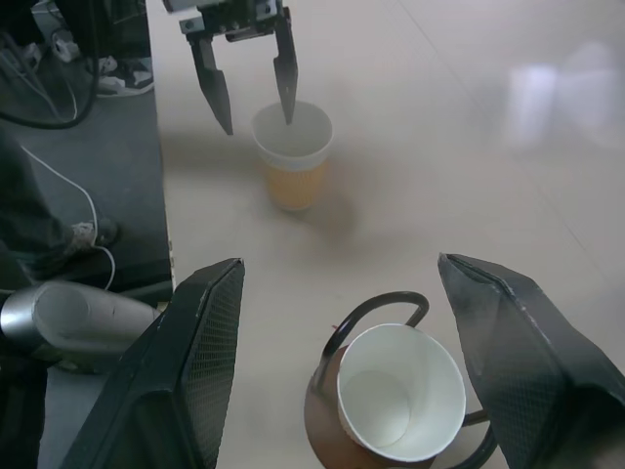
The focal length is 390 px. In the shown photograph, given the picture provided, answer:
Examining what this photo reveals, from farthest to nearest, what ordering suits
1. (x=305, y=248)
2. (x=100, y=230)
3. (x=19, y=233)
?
(x=100, y=230), (x=19, y=233), (x=305, y=248)

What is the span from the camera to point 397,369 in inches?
11.10

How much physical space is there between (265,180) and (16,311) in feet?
0.931

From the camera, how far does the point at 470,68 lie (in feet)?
1.722

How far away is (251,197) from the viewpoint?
39.0 centimetres

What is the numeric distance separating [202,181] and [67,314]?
20.4 centimetres

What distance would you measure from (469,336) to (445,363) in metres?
0.154

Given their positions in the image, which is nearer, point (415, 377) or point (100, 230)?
point (415, 377)

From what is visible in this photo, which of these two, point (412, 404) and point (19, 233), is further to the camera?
point (19, 233)

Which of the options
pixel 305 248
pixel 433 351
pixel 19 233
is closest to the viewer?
pixel 433 351

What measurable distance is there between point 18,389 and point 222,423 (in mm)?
396

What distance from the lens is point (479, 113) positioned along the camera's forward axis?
47.4 cm

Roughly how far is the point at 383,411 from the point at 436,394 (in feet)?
0.172

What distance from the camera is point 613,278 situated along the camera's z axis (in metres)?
0.360

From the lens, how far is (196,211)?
380 millimetres

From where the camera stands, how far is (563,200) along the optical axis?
1.327ft

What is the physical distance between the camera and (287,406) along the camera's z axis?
0.926ft

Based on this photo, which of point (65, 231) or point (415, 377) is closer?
point (415, 377)

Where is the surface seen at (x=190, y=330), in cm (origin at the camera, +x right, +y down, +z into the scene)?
(-2.0, 1.7, 6.6)

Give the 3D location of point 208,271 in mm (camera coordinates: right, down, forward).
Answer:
(-23, 8, 88)

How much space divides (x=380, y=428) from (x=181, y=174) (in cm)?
30.2

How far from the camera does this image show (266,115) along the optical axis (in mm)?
330

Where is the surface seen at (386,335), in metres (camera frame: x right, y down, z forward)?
(0.049, 0.064, 0.241)
